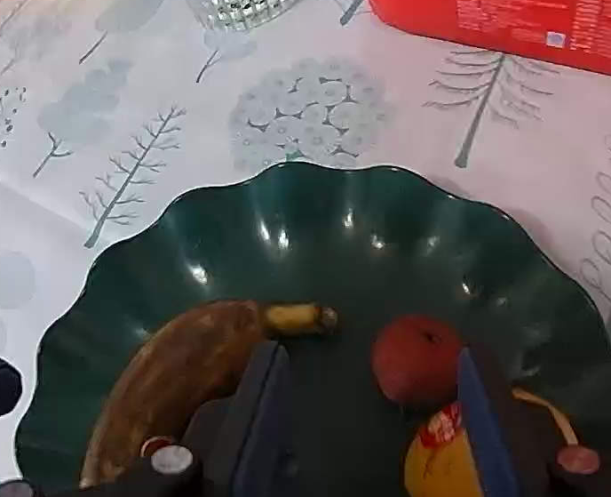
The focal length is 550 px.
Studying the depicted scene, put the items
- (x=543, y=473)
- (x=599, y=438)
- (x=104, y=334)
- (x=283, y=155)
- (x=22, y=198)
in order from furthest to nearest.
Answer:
(x=22, y=198) > (x=283, y=155) > (x=104, y=334) > (x=599, y=438) > (x=543, y=473)

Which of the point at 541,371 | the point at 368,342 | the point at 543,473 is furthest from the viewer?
the point at 368,342

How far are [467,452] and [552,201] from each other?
13.2cm

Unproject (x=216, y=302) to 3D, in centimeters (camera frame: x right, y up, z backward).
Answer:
(-3.5, -2.1, -21.1)

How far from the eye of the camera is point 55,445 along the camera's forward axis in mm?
208

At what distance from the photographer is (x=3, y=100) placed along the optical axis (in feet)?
1.21

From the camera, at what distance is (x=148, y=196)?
28.2cm

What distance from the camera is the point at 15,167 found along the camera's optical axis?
0.33m

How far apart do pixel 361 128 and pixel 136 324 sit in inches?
5.70

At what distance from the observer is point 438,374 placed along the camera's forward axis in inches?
7.01

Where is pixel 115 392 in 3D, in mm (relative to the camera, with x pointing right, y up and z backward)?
(-73, -55, -194)

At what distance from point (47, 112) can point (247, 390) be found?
0.32 metres

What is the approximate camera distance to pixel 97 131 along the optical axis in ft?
1.04

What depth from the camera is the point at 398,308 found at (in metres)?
0.21

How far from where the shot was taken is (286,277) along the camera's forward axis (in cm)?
22.9

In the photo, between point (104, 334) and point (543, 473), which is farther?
point (104, 334)

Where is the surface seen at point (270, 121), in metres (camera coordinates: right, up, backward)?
(-0.020, 0.068, -0.285)

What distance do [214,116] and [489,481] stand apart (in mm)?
255

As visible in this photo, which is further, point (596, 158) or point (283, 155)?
point (283, 155)

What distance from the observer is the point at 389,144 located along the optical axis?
259 millimetres

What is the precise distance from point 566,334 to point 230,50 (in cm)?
25.5

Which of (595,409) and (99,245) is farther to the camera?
(99,245)

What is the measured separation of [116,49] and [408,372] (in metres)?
0.31
